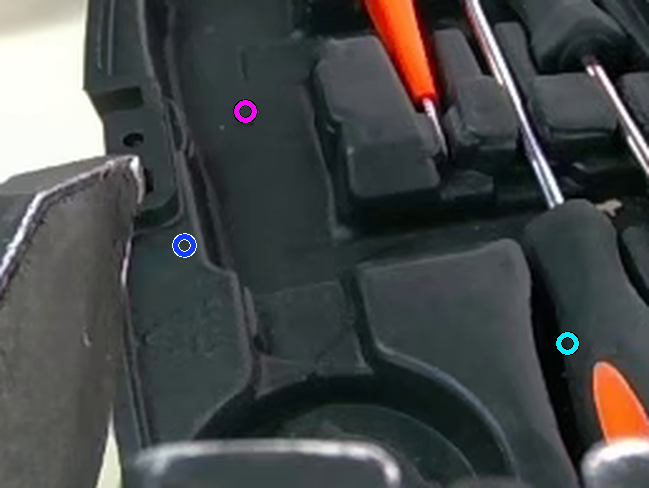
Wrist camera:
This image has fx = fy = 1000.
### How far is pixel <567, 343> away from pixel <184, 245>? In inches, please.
3.1 inches.

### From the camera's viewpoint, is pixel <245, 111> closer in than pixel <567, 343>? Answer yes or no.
No.

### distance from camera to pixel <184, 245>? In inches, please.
8.1 inches.

